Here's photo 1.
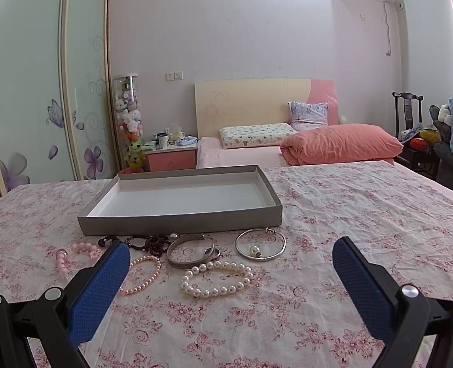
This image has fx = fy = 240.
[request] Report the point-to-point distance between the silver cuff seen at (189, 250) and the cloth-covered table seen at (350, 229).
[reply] 238 millimetres.
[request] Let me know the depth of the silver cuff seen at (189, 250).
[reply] 322 millimetres.
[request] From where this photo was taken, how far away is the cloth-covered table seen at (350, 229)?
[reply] 332 millimetres.
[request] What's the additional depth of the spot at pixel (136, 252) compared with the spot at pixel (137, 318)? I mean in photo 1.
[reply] 109 millimetres.
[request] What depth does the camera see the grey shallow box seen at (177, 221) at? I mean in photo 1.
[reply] 348 millimetres.
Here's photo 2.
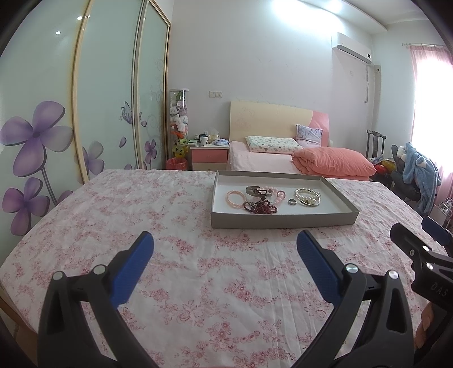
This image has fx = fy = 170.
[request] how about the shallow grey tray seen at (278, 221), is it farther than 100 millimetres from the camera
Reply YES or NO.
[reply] YES.
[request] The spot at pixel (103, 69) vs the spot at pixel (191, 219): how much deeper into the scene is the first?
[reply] 440 millimetres.
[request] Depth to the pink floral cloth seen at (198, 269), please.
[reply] 226 millimetres.
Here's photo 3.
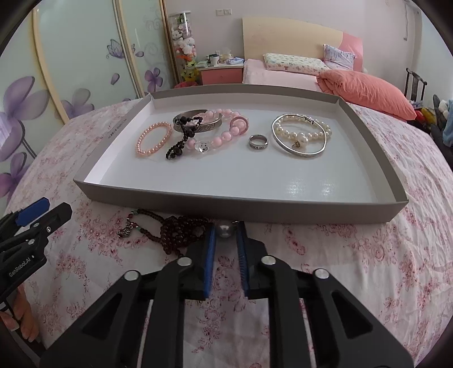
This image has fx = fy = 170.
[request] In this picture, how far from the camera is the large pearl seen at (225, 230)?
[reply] 121 millimetres.
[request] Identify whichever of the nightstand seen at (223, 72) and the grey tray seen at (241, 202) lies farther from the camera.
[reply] The nightstand.
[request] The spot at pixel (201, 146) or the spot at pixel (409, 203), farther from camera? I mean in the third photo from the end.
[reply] The spot at pixel (201, 146).
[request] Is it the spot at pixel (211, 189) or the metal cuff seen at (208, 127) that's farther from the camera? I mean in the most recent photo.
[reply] The metal cuff seen at (208, 127).
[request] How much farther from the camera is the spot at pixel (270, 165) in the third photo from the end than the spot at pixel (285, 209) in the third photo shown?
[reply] 1452 millimetres.
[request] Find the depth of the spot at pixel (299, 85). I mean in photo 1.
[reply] 2275 millimetres.
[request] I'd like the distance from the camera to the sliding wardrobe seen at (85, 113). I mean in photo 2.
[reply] 732 millimetres.
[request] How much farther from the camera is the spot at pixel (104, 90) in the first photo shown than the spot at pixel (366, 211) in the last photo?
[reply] 1965 millimetres.
